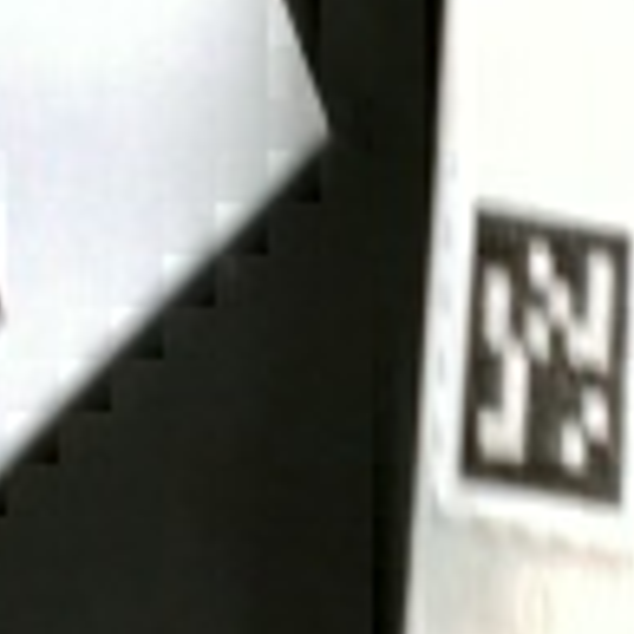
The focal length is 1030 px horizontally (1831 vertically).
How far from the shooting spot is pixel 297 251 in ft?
0.53

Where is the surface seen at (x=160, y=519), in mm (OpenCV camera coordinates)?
(-23, 17, 157)

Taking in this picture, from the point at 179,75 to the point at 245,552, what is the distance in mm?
44

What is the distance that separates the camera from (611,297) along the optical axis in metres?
0.12

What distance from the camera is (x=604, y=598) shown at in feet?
0.38

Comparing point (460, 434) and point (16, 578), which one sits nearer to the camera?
point (460, 434)

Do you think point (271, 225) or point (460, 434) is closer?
point (460, 434)

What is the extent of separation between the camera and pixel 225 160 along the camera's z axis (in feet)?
0.54

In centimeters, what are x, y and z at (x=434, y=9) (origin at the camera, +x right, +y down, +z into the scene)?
(1.9, -2.7, 16.5)

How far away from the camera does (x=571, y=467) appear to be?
4.65 inches

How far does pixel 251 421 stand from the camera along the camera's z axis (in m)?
0.16

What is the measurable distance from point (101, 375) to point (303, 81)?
0.04 meters

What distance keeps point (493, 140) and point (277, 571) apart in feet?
0.17

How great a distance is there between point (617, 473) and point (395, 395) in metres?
0.04

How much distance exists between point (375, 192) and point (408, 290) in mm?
10

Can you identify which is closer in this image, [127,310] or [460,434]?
[460,434]

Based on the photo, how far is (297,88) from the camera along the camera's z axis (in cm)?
16.5

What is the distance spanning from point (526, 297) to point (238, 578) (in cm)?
5.3

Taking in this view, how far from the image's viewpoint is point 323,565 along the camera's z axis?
0.15 metres

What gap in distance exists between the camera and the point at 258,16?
6.62 inches

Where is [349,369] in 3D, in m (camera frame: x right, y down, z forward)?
(0.005, 0.004, 0.156)
